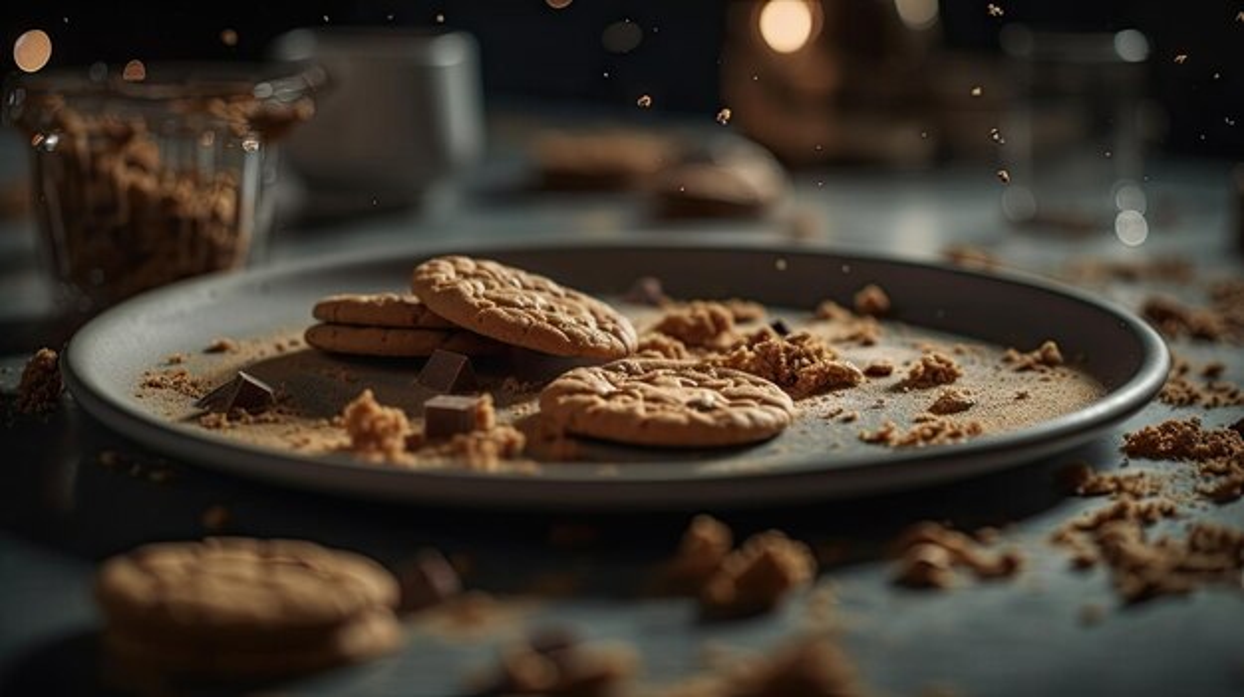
Is it the case that the round cookie at x=239, y=590 lies farther from the camera than the stack of cookie at x=473, y=316?

no

Need depth of the cookie crumb at x=793, y=364 from the camera. (Unit: cm)

about 62.6 centimetres

ok so pixel x=690, y=483 and the dark chocolate piece at x=239, y=396, which one is further away from the camera in this shot

the dark chocolate piece at x=239, y=396

what is distance of pixel x=501, y=443 to the camera
(Unit: cm)

about 56.4 centimetres

Less than 30 centimetres between the lens and pixel x=607, y=356?

no

What's the distance between the stack of cookie at x=473, y=316 and the cookie crumb at x=793, y=364? (Unit: cm)

about 7.9 centimetres

In three-dimensional space, how far apart are the round cookie at x=239, y=590 and the dark chocolate piece at x=239, y=396? (Unit: cm)

about 12.7 centimetres

